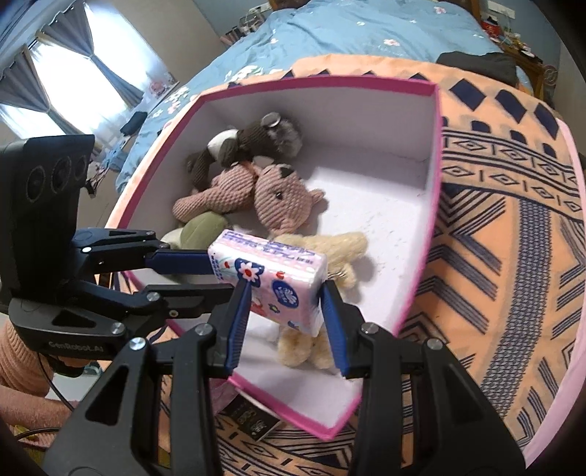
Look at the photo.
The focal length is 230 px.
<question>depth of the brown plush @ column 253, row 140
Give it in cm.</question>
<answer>about 23.3cm</answer>
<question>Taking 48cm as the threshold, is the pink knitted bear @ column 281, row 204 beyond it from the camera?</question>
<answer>no</answer>
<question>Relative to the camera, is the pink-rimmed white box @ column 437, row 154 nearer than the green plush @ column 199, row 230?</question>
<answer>yes</answer>
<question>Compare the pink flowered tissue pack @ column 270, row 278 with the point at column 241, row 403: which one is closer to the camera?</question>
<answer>the pink flowered tissue pack @ column 270, row 278</answer>
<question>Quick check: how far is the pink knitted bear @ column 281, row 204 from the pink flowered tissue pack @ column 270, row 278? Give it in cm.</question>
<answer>about 9.6cm</answer>
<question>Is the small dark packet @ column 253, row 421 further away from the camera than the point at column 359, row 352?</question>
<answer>yes</answer>
